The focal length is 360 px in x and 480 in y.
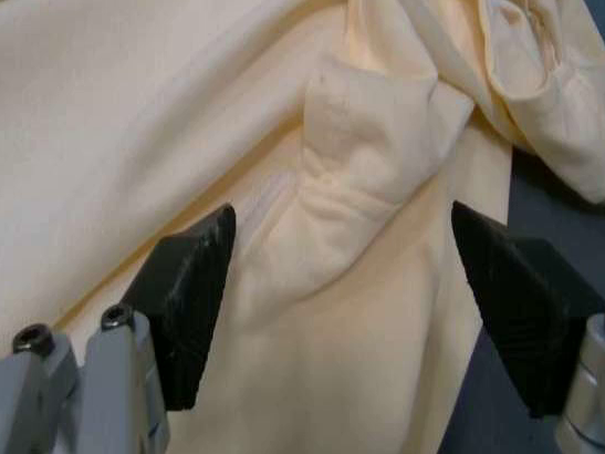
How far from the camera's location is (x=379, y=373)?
0.162 m

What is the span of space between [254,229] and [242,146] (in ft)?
0.096

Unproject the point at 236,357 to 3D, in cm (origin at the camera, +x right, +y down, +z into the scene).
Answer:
(-2.8, 4.1, 15.2)

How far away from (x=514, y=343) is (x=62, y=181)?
17.6 centimetres

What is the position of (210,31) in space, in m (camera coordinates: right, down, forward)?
(-0.045, -0.072, 0.176)

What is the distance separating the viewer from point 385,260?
0.581ft

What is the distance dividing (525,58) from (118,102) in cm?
22.6

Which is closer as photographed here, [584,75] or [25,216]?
[25,216]

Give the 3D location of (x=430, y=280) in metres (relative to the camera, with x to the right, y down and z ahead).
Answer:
(0.062, 0.019, 0.172)

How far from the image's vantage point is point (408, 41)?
18.1cm

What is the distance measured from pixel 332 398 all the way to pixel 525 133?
0.552ft

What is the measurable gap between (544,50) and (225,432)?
25.7cm

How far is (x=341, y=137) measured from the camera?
17.0 cm

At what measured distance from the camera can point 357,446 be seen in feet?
0.505

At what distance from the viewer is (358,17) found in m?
0.186

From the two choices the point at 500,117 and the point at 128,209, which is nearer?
the point at 128,209

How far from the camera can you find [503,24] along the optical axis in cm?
21.0

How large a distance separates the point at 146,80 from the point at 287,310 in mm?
103

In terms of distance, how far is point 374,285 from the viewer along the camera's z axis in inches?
6.87

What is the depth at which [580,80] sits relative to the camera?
8.81 inches

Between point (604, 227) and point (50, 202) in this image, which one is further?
point (604, 227)
